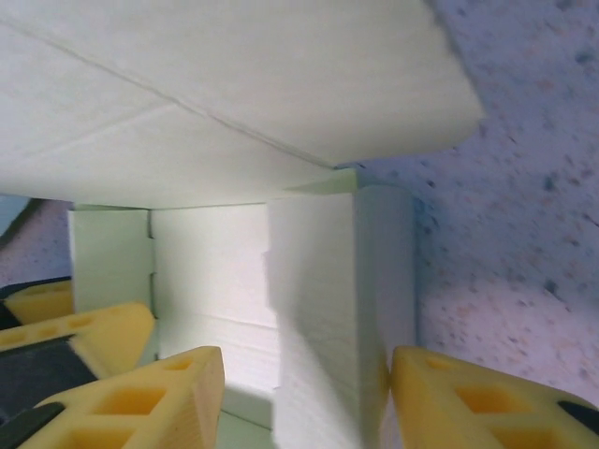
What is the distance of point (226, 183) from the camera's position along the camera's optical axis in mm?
120

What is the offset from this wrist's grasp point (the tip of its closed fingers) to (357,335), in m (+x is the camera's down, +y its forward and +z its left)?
(-0.010, -0.009, -0.012)

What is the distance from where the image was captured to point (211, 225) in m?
0.178

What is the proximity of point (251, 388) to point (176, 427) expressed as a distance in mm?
115

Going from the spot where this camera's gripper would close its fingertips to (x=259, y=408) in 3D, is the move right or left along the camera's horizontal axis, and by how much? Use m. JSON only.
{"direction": "left", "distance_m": 0.020}

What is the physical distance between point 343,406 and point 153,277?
14.9cm

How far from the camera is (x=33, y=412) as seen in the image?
2.44 inches

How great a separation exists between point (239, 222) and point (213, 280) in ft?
0.110

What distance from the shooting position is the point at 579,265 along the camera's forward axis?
0.106m

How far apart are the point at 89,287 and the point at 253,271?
3.23 inches

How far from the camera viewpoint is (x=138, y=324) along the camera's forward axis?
17.0 cm

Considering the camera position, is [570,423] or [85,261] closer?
[570,423]

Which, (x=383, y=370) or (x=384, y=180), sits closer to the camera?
(x=383, y=370)

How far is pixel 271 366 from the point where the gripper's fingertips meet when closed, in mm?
77

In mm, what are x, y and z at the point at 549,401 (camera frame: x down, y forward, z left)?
(30, 63, -43)

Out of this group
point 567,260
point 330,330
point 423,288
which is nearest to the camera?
point 330,330

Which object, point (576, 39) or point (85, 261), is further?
point (85, 261)

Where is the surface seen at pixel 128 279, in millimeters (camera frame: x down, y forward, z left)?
(27, 192, 90)

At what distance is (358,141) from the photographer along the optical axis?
7.6 cm

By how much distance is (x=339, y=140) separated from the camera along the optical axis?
0.247 feet

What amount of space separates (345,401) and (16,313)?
17.6cm

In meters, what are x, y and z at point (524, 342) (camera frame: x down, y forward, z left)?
(0.036, 0.114, -0.070)

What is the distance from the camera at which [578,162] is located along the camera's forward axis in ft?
0.347

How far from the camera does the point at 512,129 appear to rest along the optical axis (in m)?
0.114

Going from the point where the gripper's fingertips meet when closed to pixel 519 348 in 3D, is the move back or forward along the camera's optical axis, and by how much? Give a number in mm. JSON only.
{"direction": "forward", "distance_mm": 22}

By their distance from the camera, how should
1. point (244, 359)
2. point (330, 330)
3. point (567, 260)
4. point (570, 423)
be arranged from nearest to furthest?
point (570, 423) → point (330, 330) → point (567, 260) → point (244, 359)

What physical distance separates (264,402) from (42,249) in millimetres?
215
